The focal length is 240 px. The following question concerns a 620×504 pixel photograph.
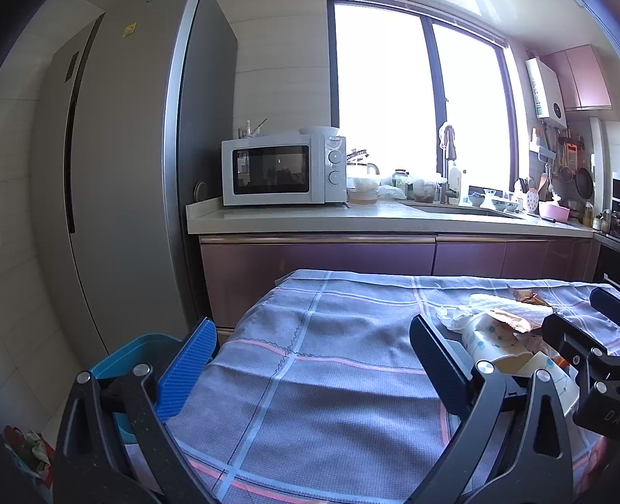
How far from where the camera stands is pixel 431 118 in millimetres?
1156

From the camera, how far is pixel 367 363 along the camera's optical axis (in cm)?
23.6

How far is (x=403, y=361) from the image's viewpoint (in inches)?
9.28

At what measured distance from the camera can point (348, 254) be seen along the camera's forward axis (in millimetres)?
672

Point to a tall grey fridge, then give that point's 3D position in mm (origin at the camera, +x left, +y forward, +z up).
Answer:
(114,173), at (567, 498, 226)

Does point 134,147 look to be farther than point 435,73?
No

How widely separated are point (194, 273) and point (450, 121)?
5.270 ft

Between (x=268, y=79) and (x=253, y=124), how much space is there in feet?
1.07

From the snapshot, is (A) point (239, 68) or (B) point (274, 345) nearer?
(B) point (274, 345)

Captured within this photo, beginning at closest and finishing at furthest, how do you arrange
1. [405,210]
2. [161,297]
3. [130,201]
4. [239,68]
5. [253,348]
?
[253,348] → [130,201] → [161,297] → [405,210] → [239,68]

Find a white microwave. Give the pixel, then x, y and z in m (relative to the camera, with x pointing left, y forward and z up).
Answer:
(278,175), at (0.108, 0.805, 0.266)

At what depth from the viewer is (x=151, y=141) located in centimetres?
48.2

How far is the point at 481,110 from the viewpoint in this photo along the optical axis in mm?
1128

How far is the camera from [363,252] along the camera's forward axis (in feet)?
2.20

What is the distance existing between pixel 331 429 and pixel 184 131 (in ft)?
2.53

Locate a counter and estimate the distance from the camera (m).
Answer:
(349,222), 0.649 m

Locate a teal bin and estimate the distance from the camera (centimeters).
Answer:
[130,357], 29.4 centimeters

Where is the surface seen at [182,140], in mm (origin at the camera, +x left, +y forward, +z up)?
(378, 587, 328)

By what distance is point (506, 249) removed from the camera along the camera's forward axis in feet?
2.20

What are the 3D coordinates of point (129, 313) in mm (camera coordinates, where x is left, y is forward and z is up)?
(618, 634, -213)

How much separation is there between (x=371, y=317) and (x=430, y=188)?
3.314 feet
